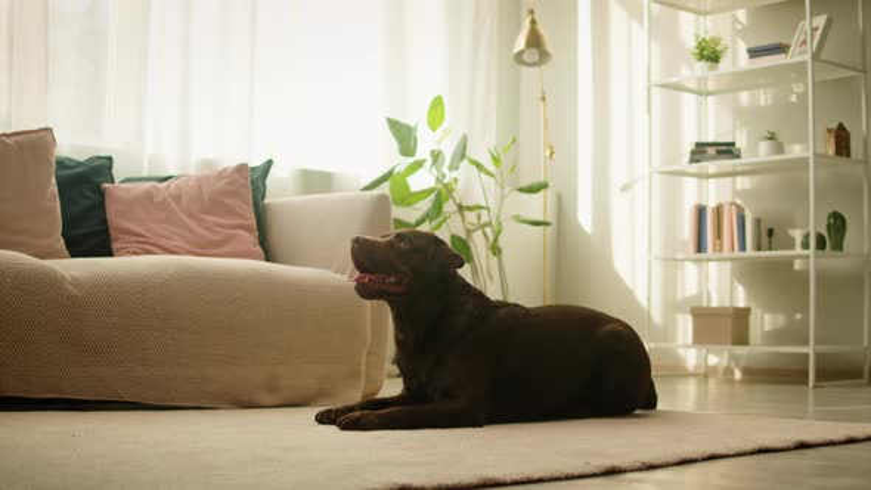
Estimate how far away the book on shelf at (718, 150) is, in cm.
484.4
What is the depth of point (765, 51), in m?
4.750
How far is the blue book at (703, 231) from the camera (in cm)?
499.2
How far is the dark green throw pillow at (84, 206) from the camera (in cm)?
341.8
